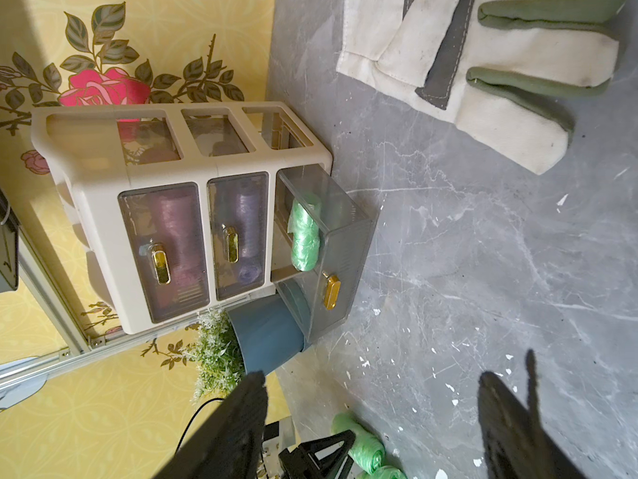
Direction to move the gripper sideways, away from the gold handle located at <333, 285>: right.
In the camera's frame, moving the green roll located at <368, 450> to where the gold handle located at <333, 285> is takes 4.1 centimetres left, 22.8 centimetres up and 7.0 centimetres back.
